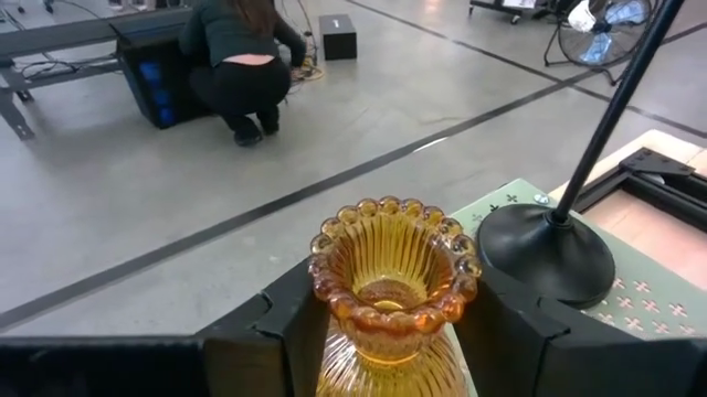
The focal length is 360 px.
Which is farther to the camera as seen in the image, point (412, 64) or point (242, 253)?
point (412, 64)

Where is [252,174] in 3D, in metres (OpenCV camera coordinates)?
(-0.533, -0.139, 1.828)

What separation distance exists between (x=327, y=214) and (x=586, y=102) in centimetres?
193.0

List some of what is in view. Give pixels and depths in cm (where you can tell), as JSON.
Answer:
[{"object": "amber glass holder", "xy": [394, 275]}, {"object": "person", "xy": [239, 61], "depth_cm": 167.2}]

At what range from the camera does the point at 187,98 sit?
2169 mm

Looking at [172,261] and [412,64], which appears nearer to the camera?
[172,261]

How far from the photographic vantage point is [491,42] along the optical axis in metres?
3.155

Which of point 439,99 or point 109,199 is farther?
point 439,99

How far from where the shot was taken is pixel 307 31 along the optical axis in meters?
3.106

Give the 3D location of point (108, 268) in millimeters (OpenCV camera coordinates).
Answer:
(-973, 261, 1390)

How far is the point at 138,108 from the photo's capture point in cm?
236.6

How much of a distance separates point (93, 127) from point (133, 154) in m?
0.484

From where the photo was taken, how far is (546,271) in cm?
17.0

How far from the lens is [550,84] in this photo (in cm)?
253.1

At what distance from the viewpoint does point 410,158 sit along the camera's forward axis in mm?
1913

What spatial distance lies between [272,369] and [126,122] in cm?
266.4

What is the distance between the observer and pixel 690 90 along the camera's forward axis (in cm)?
242.0

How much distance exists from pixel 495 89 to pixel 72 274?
2.579 m
